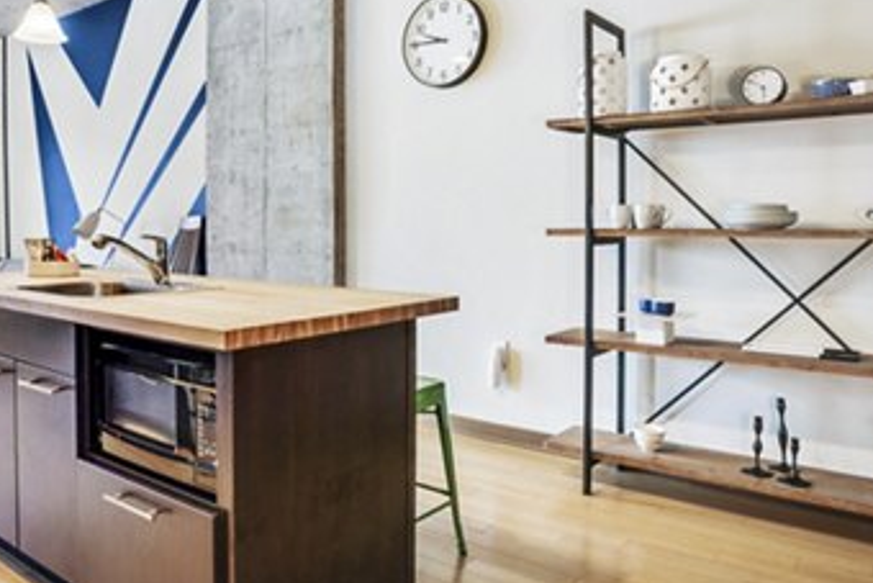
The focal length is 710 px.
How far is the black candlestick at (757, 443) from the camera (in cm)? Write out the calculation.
Edges: (754, 416), (765, 479)
Physical size ≈ 24.0 cm
Size in the image = sqrt((765 - 754)^2 + (479 - 416)^2) = 64 px
Depth = focal length * physical size / size in the image = 710 * 24.0 / 64 = 266.2 cm
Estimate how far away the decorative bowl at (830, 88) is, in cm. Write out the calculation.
Edges: (804, 88), (850, 86)
Physical size ≈ 16.4 cm
Size in the image = sqrt((850 - 804)^2 + (88 - 86)^2) = 46 px
Depth = focal length * physical size / size in the image = 710 * 16.4 / 46 = 253.1 cm
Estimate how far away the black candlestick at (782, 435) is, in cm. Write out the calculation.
Edges: (782, 396), (781, 474)
Physical size ≈ 29.3 cm
Size in the image = sqrt((782 - 781)^2 + (474 - 396)^2) = 78 px
Depth = focal length * physical size / size in the image = 710 * 29.3 / 78 = 266.7 cm
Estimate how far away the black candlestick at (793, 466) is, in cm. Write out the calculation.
Edges: (794, 436), (794, 488)
Physical size ≈ 18.5 cm
Size in the image = 488 - 436 = 52 px
Depth = focal length * physical size / size in the image = 710 * 18.5 / 52 = 252.6 cm
